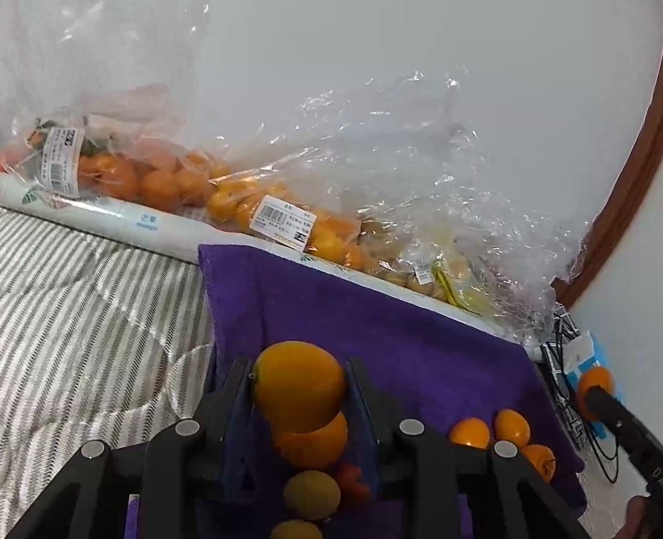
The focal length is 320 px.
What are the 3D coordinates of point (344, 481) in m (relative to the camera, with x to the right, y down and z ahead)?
(0.009, 0.107, 0.137)

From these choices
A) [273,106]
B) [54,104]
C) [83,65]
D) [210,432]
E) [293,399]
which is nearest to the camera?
[210,432]

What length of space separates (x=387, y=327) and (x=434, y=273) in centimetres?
10.7

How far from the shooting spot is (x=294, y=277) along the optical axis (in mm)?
231

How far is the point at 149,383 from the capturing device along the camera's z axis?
150 millimetres

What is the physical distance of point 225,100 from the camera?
11.26 inches

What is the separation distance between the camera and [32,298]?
139mm

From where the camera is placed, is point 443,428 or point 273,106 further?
point 273,106

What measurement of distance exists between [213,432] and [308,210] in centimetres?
26.1

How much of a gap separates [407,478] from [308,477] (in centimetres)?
8.0

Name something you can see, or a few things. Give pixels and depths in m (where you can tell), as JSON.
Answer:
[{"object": "white roll", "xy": [106, 218], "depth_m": 0.198}, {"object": "purple towel", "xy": [356, 320], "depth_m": 0.251}, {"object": "striped quilt", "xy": [17, 320]}, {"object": "smooth yellow-orange fruit", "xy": [298, 385], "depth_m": 0.100}]

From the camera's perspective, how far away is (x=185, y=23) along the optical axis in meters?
0.136

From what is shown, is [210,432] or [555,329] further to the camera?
[555,329]

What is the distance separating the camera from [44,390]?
10.8 centimetres

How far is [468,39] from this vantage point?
292mm

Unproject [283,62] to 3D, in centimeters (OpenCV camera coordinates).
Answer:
(-4.4, -21.7, 28.1)

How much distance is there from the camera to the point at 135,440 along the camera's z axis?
12.1cm

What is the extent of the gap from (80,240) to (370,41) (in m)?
0.345
